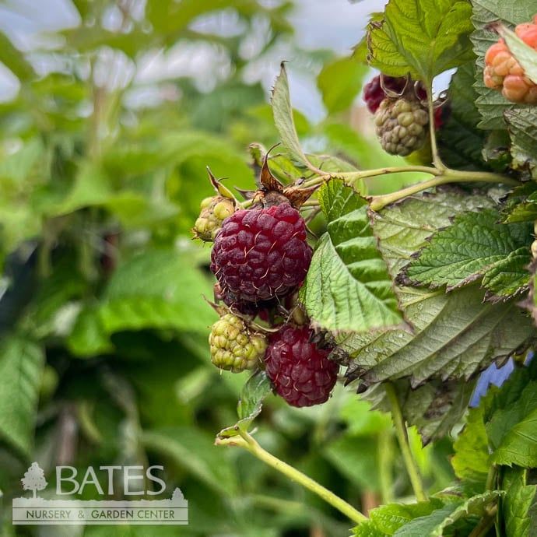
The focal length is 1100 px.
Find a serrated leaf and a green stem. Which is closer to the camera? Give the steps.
Serrated leaf: at (433, 312), depth ≈ 23.5 cm
Green stem: at (292, 475), depth ≈ 26.1 cm
Depths: 23.5 < 26.1
Closer: serrated leaf
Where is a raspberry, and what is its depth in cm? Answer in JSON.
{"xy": [261, 253], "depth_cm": 22.2}
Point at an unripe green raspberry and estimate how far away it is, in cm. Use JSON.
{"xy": [236, 345], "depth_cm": 23.6}
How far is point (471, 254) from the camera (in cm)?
23.2
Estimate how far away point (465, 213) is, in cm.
23.9
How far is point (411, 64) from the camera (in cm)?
23.9
